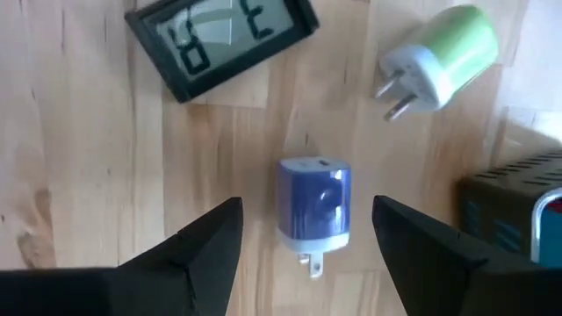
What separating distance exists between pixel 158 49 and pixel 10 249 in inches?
4.12

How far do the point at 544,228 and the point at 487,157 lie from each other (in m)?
0.05

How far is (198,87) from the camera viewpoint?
10.7 centimetres

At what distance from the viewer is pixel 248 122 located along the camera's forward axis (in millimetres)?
128

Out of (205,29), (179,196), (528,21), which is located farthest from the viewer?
(528,21)

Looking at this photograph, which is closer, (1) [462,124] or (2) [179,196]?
(2) [179,196]

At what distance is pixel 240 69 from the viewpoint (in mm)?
110

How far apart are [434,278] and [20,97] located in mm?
151

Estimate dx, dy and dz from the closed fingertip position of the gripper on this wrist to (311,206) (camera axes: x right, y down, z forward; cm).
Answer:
(-0.1, 0.0, 0.1)

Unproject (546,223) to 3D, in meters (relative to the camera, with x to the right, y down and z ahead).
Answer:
(0.111, 0.028, 0.120)

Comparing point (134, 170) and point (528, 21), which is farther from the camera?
point (528, 21)

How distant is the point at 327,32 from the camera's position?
12.6 cm

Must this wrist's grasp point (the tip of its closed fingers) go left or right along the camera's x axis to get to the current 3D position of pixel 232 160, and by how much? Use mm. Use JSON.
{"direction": "left", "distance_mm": 35}

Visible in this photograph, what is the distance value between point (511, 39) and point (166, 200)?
0.19 m

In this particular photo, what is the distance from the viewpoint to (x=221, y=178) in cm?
13.1

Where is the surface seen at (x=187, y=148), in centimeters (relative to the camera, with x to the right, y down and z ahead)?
(-4.3, -0.4, 12.4)

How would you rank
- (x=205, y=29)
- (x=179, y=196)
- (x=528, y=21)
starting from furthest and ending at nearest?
(x=528, y=21)
(x=179, y=196)
(x=205, y=29)

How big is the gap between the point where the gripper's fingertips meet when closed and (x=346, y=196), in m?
0.01

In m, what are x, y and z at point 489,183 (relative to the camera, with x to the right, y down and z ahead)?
(0.099, 0.013, 0.138)

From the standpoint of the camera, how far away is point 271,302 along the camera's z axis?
0.15 meters

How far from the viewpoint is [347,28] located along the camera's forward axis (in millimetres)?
128

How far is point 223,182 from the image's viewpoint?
0.431ft

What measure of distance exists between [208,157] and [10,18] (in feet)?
0.28

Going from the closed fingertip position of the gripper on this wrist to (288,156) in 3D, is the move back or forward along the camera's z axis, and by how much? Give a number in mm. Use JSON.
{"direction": "forward", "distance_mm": 27}

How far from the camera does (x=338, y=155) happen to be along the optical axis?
0.14 meters

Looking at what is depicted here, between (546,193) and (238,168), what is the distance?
125mm
